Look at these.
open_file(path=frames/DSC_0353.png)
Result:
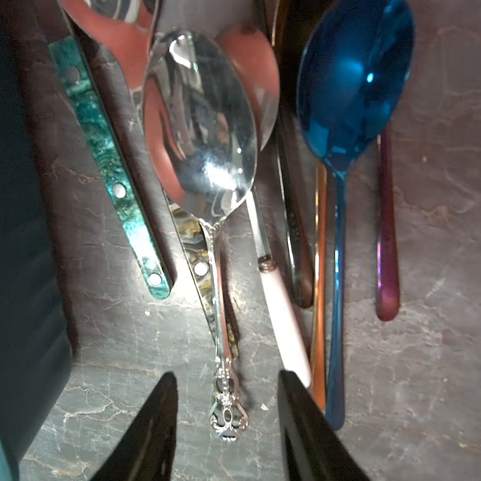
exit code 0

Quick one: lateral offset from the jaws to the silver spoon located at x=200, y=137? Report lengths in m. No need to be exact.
left: 0.01 metres
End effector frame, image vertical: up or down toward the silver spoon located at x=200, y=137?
up
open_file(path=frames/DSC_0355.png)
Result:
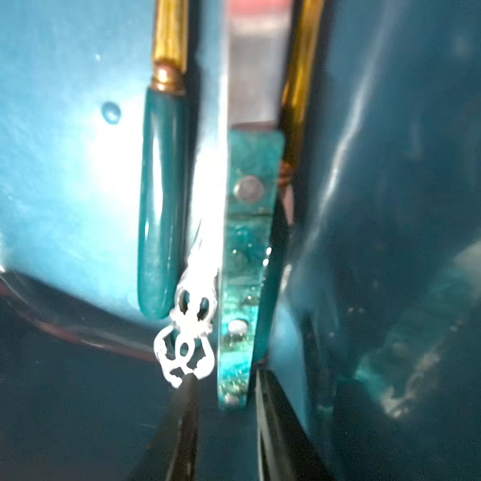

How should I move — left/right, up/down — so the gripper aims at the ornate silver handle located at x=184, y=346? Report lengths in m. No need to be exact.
left: 0.02 metres, up: 0.00 metres
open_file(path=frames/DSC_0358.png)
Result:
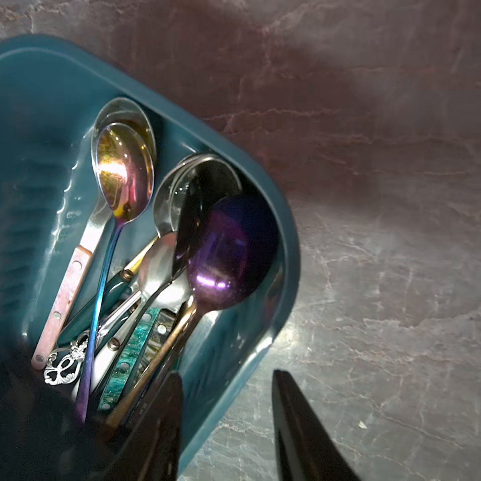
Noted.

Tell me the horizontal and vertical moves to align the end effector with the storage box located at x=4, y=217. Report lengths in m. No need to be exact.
left: 0.13 metres, up: 0.03 metres
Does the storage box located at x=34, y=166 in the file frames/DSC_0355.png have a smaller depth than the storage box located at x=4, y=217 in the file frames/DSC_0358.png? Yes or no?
yes
